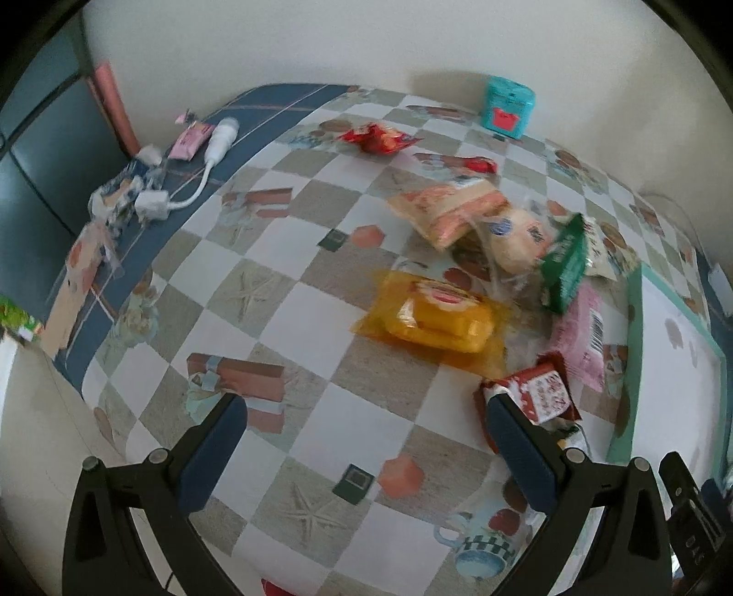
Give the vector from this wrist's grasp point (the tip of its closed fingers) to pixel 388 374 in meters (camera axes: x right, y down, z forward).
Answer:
(0.017, 0.008, 0.071)

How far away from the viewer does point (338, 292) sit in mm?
231

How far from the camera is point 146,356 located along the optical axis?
0.207 meters

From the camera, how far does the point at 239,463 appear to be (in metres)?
0.170

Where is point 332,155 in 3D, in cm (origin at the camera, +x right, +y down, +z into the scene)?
(-4.2, -20.6, 32.0)

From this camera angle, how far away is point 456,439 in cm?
17.8

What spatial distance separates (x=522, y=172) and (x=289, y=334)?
363 mm

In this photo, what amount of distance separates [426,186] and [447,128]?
174mm

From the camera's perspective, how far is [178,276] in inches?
9.61

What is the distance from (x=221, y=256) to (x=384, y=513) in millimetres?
267

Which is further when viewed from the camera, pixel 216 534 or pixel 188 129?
pixel 188 129

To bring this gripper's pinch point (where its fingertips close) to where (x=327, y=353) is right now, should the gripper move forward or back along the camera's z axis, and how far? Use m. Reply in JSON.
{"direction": "forward", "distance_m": 0.078}

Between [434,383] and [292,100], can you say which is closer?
[434,383]

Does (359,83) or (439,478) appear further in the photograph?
(359,83)

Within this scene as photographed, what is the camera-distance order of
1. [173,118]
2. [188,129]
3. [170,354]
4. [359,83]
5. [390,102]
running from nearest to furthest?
[170,354], [188,129], [390,102], [359,83], [173,118]

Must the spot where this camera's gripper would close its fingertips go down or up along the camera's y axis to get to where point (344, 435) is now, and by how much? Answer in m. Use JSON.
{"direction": "down", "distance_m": 0.048}

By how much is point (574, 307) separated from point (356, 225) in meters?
0.211

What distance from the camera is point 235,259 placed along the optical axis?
250mm

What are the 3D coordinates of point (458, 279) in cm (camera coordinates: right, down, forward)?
(8.1, -3.1, 23.5)

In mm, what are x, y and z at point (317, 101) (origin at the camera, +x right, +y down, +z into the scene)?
(-91, -403, 413)

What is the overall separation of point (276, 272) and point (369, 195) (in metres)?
0.129

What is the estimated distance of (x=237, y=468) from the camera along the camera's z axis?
6.61 inches

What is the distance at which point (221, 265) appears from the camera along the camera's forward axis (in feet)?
0.812

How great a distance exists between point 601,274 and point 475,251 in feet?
0.507

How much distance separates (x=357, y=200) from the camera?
279 mm

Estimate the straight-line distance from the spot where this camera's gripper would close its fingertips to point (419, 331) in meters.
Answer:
0.068

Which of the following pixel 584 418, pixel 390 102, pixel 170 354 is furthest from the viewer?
pixel 390 102
